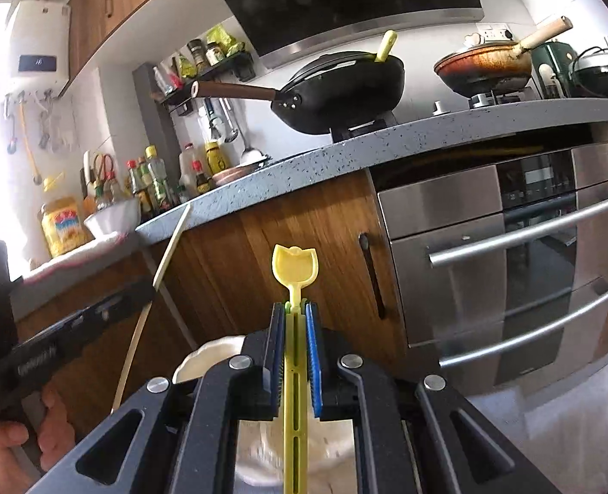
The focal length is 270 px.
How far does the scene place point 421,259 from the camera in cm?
38.7

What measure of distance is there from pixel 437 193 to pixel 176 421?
0.40m

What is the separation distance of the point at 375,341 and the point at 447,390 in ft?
1.39

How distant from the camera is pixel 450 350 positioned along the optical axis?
427 millimetres

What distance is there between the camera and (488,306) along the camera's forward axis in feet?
1.25

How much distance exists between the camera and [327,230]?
407 mm

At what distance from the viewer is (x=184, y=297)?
0.53 meters

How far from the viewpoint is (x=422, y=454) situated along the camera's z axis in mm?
51

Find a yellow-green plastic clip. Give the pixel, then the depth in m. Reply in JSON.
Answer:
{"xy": [295, 267], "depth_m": 0.143}

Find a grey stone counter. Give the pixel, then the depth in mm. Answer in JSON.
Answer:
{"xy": [404, 138], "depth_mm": 310}

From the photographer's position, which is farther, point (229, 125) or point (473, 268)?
point (229, 125)

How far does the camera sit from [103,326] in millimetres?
115

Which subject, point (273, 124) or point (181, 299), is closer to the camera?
point (181, 299)

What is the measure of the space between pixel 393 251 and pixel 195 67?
37.29 inches

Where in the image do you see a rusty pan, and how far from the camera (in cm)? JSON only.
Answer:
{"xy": [485, 69], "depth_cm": 40.6}

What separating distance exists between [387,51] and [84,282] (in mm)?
719

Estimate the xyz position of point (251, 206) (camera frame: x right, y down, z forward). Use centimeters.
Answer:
(-8.5, -6.6, 42.0)

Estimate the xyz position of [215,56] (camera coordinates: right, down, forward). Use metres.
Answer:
(-0.311, -0.692, 0.734)

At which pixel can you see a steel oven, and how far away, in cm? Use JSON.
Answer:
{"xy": [511, 241], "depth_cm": 30.0}

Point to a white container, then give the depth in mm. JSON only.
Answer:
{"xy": [253, 452], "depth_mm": 156}

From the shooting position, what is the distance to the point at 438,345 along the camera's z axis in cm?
42.9

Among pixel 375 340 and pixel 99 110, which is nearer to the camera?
pixel 375 340
